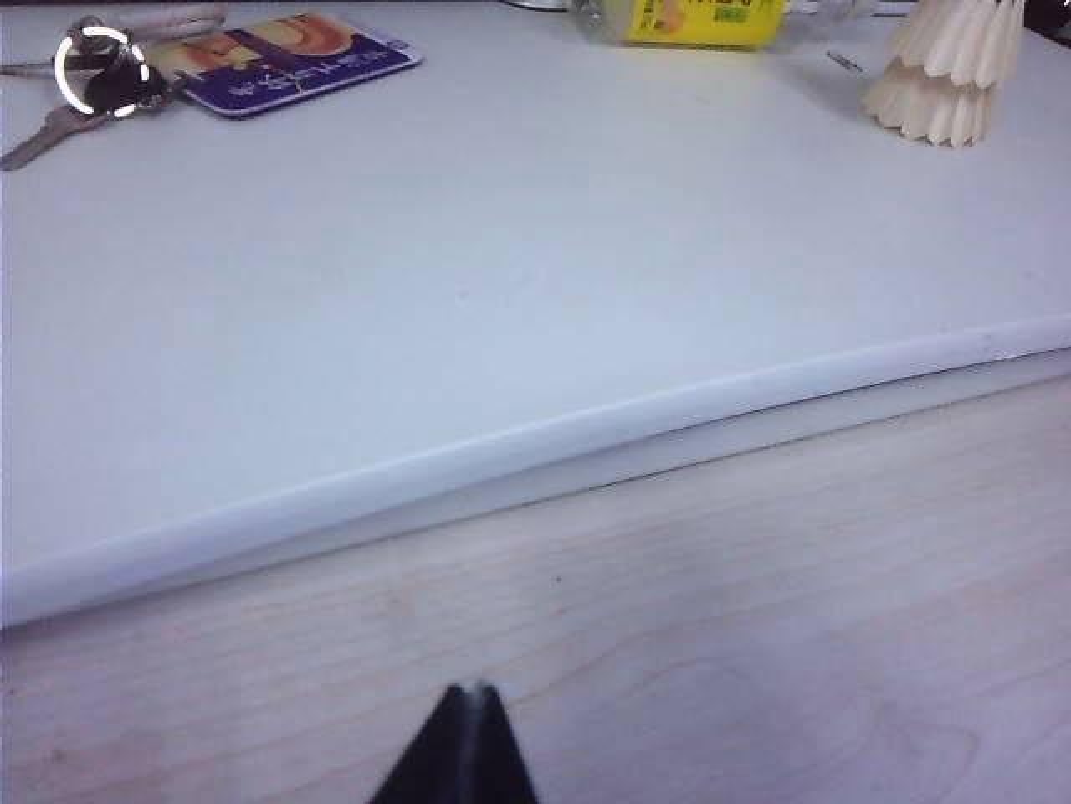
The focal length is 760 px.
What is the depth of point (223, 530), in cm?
17.2
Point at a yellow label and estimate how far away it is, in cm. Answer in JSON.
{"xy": [723, 29], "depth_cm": 40.7}
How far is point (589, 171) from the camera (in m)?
0.306
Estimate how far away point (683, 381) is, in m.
0.223
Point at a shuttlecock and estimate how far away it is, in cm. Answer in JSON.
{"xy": [954, 46], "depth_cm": 33.8}
